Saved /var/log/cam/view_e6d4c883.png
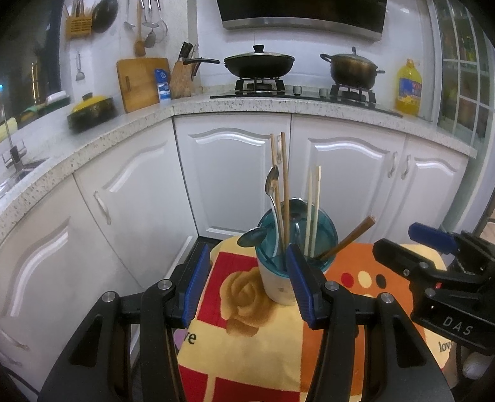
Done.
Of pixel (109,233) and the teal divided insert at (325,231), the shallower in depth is the teal divided insert at (325,231).
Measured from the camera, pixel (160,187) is 0.687 metres away.
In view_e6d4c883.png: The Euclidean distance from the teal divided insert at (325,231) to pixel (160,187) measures 0.612 metres.
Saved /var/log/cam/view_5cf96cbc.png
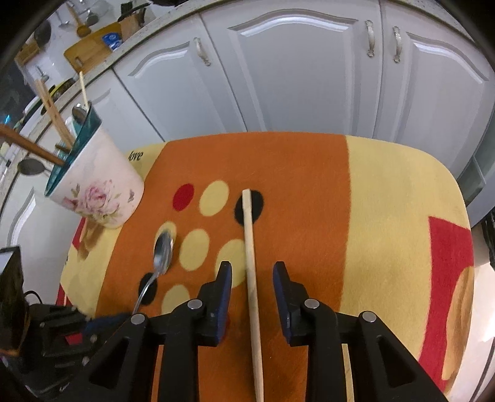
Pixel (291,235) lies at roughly 0.150 metres from the camera.
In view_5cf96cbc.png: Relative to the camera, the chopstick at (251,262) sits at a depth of 0.145 metres.
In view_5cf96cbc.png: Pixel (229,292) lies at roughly 0.096 metres from the camera.
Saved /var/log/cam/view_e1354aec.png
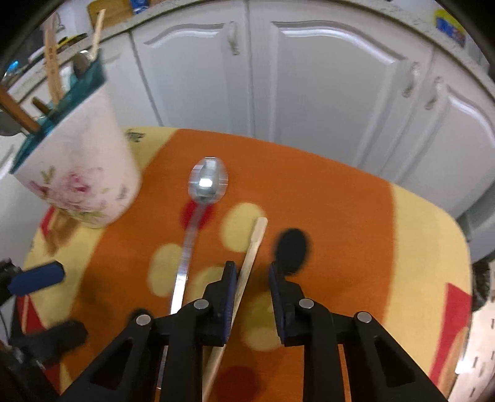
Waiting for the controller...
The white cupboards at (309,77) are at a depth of 0.362 metres.
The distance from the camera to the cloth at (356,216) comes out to 0.145 metres.
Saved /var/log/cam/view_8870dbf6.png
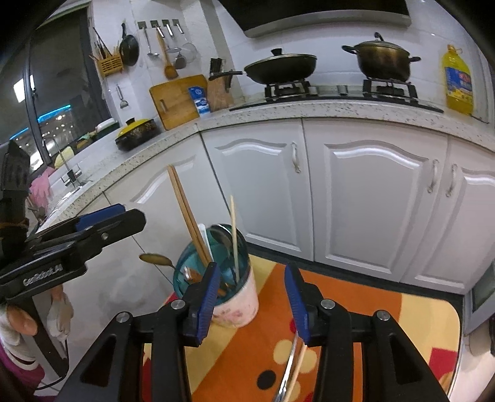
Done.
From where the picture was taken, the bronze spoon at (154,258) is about 0.237 metres away.
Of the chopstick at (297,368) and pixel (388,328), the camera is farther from the chopstick at (297,368).
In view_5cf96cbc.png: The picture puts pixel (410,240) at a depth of 0.116 metres.
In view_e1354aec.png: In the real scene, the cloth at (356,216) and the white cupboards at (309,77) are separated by 0.421 metres, point to point.
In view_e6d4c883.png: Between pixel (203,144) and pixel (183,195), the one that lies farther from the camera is pixel (183,195).
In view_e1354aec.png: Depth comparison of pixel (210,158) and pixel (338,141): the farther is pixel (338,141).
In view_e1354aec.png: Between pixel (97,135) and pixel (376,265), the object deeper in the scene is pixel (376,265).
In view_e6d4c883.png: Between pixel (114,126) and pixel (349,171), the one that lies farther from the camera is pixel (349,171).
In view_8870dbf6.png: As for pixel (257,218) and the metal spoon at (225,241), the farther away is pixel (257,218).
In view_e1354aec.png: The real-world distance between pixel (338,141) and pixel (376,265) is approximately 0.489 metres.
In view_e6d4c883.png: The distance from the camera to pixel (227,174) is 0.783 metres.
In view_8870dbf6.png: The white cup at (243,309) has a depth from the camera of 0.254 metres.
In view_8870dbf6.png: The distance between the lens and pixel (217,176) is 0.873 metres.
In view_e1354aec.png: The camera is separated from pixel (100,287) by 0.124 metres.
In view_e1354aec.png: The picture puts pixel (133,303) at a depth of 0.119 metres.
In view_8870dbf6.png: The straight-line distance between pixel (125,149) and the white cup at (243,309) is 0.979 metres.
